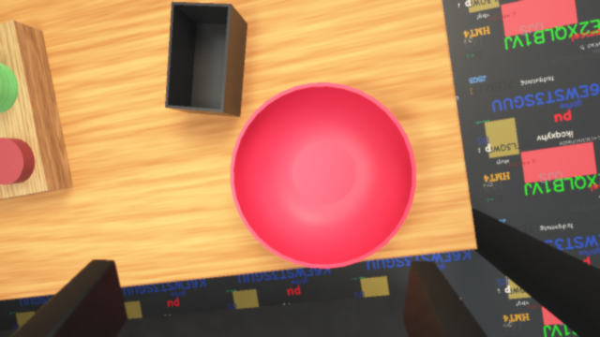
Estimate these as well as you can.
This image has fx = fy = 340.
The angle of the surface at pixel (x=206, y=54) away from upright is 90°.
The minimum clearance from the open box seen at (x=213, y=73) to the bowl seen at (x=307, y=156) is 0.021 metres.
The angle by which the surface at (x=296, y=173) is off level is 0°.
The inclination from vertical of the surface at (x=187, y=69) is 0°.
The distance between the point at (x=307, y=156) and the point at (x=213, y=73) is 0.118 metres.
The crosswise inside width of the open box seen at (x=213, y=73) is 0.046 metres.
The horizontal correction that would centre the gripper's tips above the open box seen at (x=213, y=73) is 0.151 metres.
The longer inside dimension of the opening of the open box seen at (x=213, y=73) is 0.081 metres.
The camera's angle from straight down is 9°.
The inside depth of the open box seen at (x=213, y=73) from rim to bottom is 0.042 metres.
